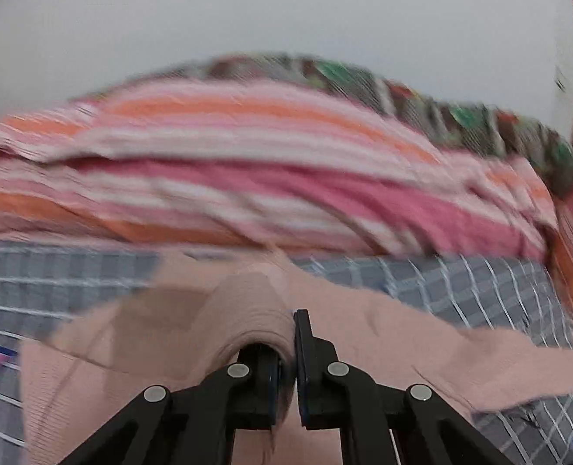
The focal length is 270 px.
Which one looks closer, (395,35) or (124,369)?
(124,369)

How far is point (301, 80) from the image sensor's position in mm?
340

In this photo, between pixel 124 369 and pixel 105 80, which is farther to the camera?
pixel 105 80

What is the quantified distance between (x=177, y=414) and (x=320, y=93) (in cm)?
36.8

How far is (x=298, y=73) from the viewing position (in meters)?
0.352

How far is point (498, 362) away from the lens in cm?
19.0

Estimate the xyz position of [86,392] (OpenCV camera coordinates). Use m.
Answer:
(-0.157, 0.122, 0.137)

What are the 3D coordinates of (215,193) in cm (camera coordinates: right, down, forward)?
(-7.3, -4.1, 26.9)

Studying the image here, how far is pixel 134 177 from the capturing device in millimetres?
255

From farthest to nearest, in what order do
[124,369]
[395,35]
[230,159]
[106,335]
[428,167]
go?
1. [395,35]
2. [428,167]
3. [230,159]
4. [106,335]
5. [124,369]

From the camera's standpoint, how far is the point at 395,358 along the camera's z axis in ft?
0.694

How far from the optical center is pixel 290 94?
30.3 centimetres

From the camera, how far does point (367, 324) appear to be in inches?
9.52

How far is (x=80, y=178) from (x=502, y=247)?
23.29 inches

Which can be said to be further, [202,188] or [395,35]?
[395,35]

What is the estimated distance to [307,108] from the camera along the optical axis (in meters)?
0.292

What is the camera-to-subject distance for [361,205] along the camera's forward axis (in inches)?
11.36

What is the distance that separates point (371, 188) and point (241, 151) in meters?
0.143

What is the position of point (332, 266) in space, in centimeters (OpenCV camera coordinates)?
(5.0, 3.6, 28.3)

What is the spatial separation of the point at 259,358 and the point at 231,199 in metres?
0.209

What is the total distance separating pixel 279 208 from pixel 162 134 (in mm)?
149

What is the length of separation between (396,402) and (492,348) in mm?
246

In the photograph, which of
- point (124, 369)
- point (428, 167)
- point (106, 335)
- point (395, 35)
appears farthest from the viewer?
point (395, 35)
